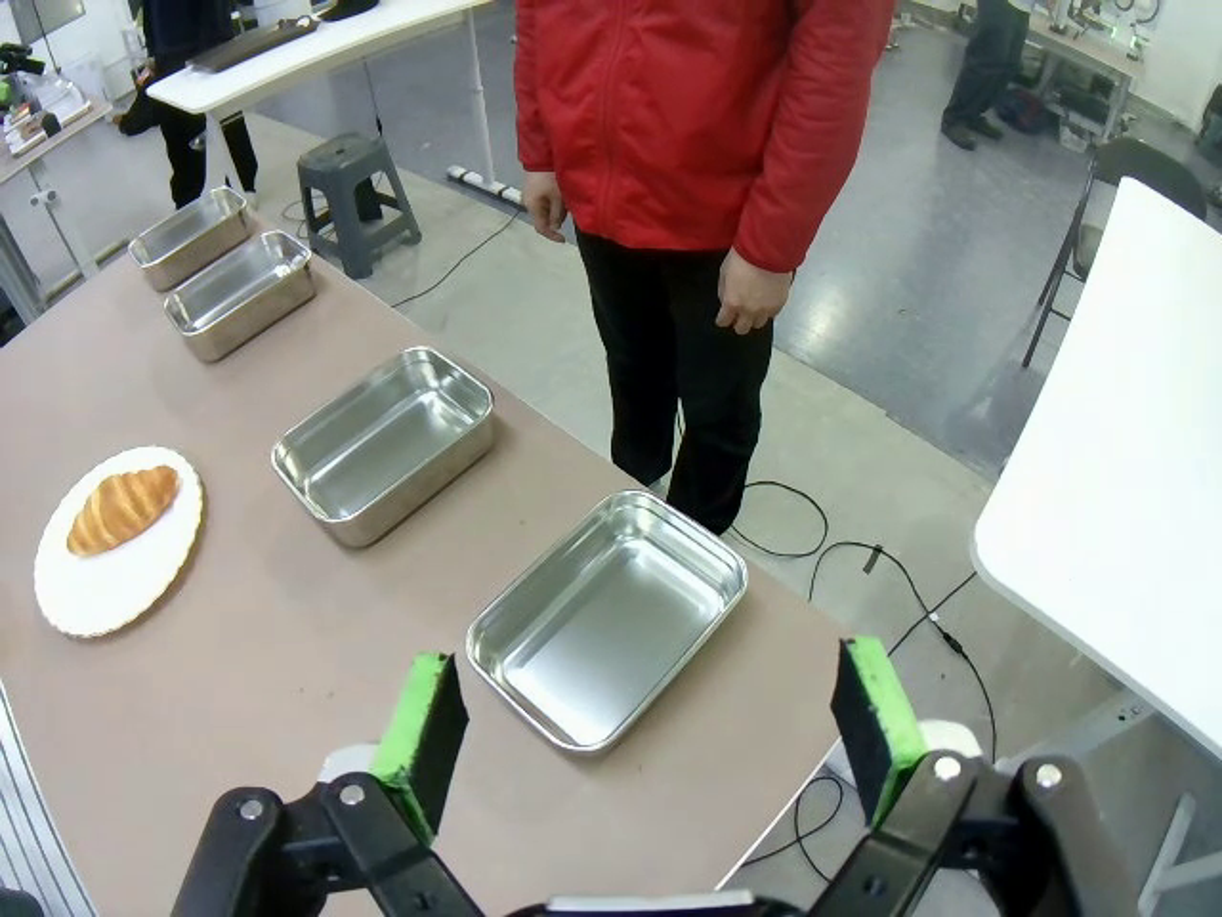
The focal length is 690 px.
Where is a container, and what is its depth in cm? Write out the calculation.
Location: (583, 640)
Edges: (519, 711), (691, 521)
Apparent size = sqrt((691 - 519)^2 + (711 - 521)^2) = 256 px
Physical size: about 18.6 cm
Distance from the camera = focal length * physical size / apparent size = 690 * 18.6 / 256 = 50.1 cm
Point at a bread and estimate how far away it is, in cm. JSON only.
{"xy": [125, 505], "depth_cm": 55.2}
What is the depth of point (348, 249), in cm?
218.9
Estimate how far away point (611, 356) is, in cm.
128.8
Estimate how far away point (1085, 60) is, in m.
2.877
